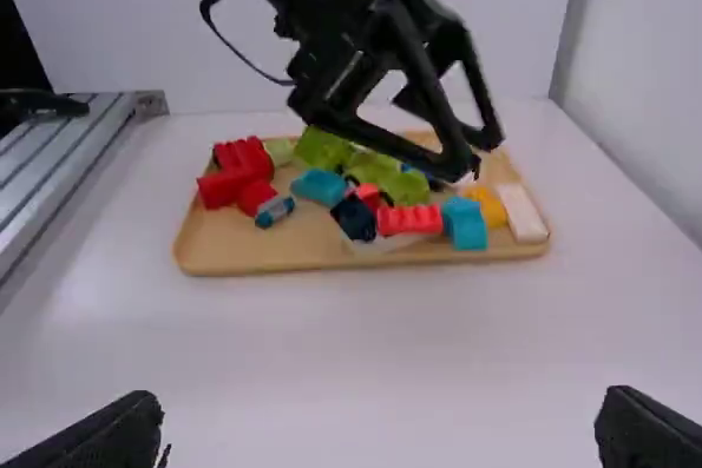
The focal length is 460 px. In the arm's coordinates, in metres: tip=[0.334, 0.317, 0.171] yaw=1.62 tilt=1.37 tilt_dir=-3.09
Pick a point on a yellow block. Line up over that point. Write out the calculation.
Yellow block: pixel (486, 205)
Going straight down, the gripper lands: below the image
Gap right in the image ~ 0.110 m
Gap up in the image ~ 0.362 m
Image right, in the arm's axes = (cos(yaw), sin(yaw)) = (cos(1.62), sin(1.62)) = (-0.049, 0.999)
Image up, in the arm's axes = (-sin(yaw), cos(yaw)) = (-0.999, -0.049)
Move = gap right * image right + gap up * image up = 0.110 * (-0.049, 0.999) + 0.362 * (-0.999, -0.049) = (-0.367, 0.092) m
Goal = tip + move = (0.334, 0.317) + (-0.367, 0.092) = (-0.033, 0.409) m
Length of the move = sqrt((-0.367)**2 + 0.092**2) = 0.378 m
Lined up before the move (within 0.02 m)? 0.378 >= 0.02, so no
